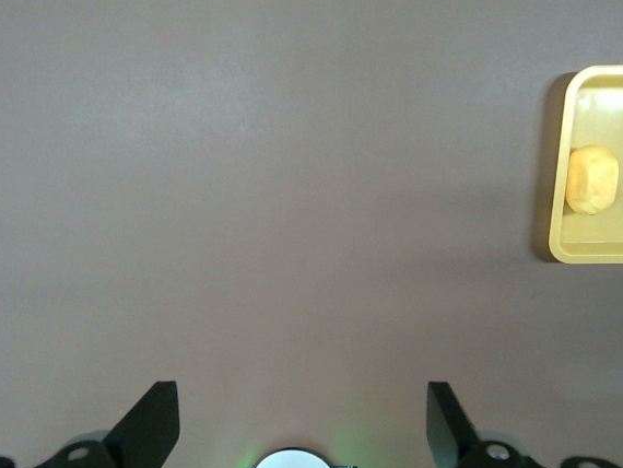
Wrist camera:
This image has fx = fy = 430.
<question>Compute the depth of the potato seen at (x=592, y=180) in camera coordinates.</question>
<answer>55 cm</answer>
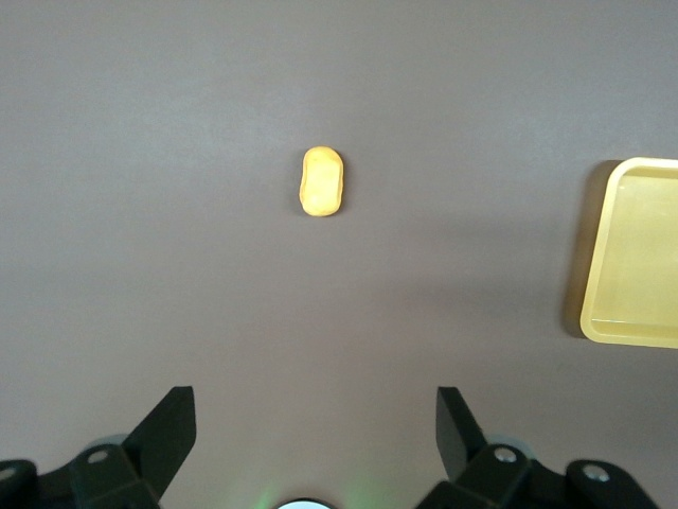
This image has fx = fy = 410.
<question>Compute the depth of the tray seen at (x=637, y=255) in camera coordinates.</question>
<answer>59 cm</answer>
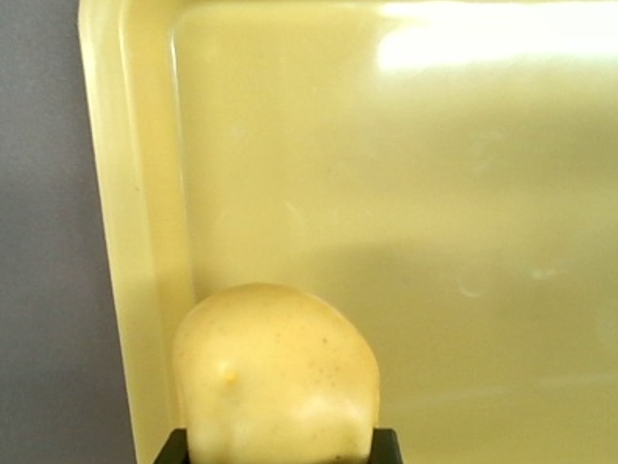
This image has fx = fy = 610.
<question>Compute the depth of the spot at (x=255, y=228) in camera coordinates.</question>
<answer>24 cm</answer>
